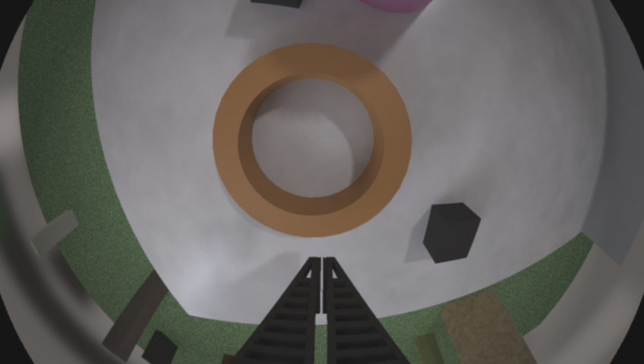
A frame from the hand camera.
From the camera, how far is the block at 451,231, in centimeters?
12.1 centimeters
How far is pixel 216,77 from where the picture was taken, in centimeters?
11.1 centimeters
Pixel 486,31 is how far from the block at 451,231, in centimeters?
15.0 centimeters
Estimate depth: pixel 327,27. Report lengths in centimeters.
10.1 centimeters
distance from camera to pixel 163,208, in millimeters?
147 millimeters
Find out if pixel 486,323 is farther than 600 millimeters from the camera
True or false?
true
